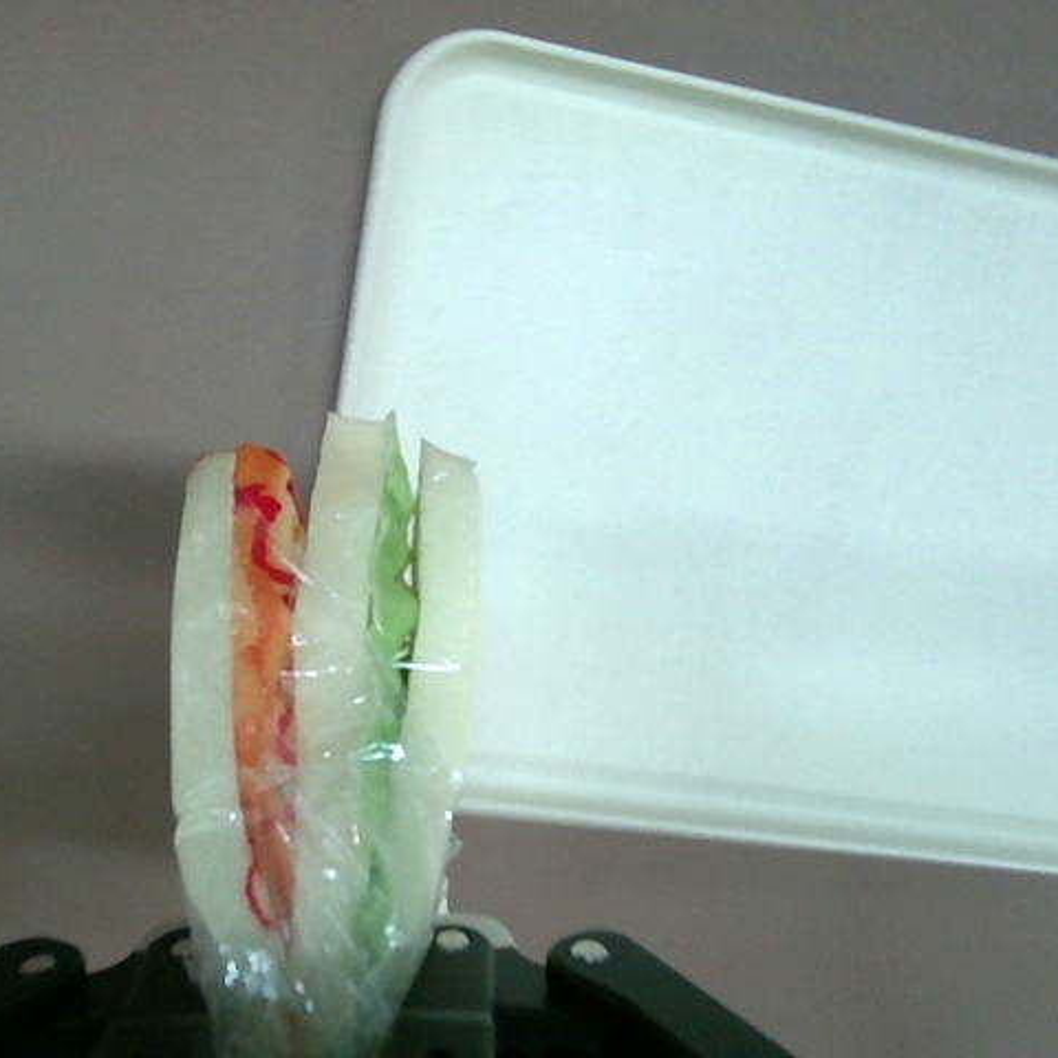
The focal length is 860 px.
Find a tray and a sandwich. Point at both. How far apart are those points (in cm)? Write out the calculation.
Tray: at (776, 461), depth ≈ 31.7 cm
Sandwich: at (316, 737), depth ≈ 10.8 cm
Offset across the image ≈ 14.8 cm
Depth offset = 31.7 - 10.8 = 20.9 cm
Distance = sqrt(offset across the image^2 + depth offset^2) = sqrt(14.8^2 + 20.9^2) = 25.6 cm
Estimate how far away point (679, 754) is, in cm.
32.8
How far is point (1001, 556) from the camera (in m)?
0.331
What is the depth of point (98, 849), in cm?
31.2
